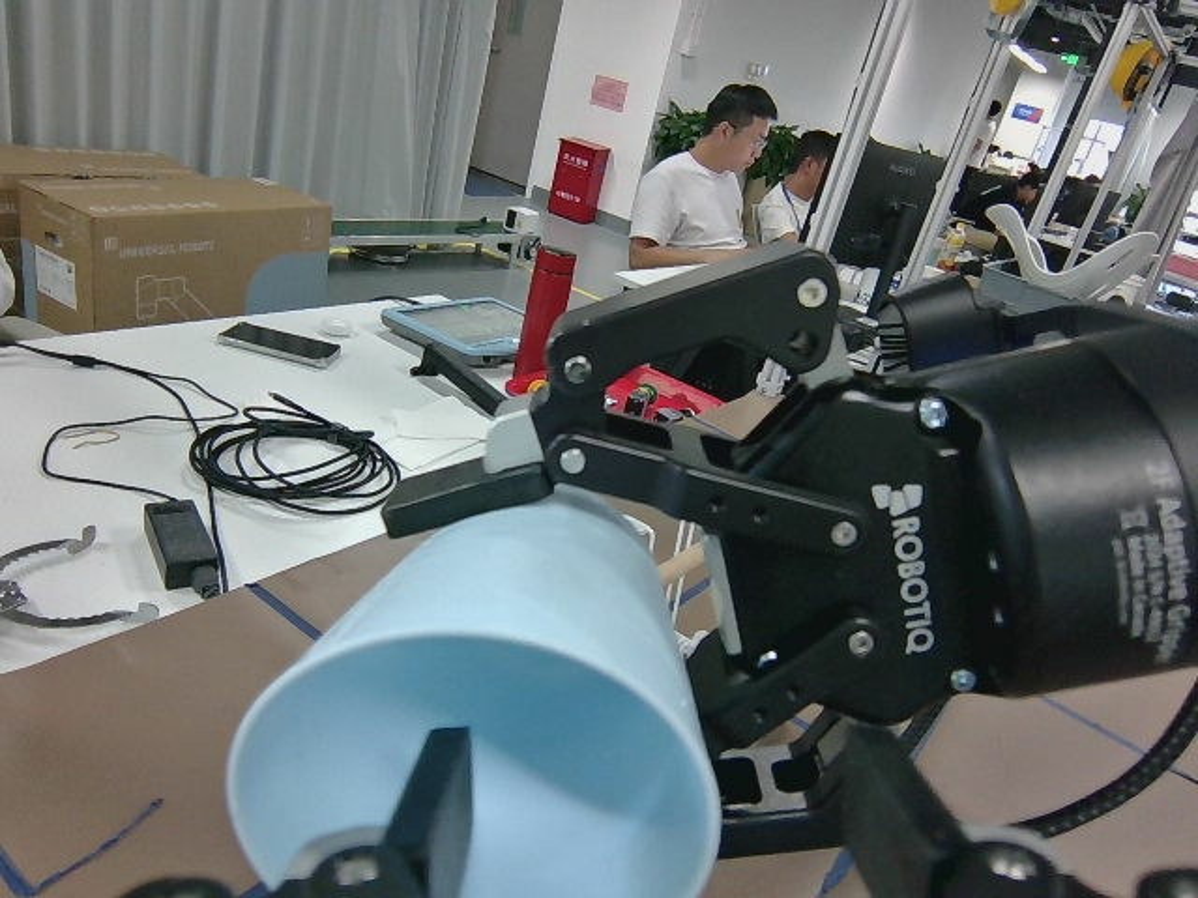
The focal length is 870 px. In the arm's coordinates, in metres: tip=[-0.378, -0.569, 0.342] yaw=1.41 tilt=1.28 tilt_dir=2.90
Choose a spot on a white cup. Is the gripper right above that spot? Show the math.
White cup: at (521, 631)
Spot straight below the gripper: below the image
Gap right in the image ≈ -0.033 m
Gap up in the image ≈ -0.020 m (measured parallel to the ground, though from here the point appears above the landing spot)
Image right, in the arm's axes = (cos(yaw), sin(yaw)) = (cos(1.41), sin(1.41)) = (0.160, 0.987)
Image up, in the arm's axes = (-sin(yaw), cos(yaw)) = (-0.987, 0.160)
Move = gap right × image right + gap up × image up = -0.033 × (0.160, 0.987) + (-0.020) × (-0.987, 0.160) = (0.014, -0.036) m
New position = tip + move = (-0.378, -0.569) + (0.014, -0.036) = (-0.364, -0.605) m
Length of the move = √(0.014² + (-0.036)²) = 0.039 m
Lined up (within 0.02 m)? 0.039 ≥ 0.02, so no
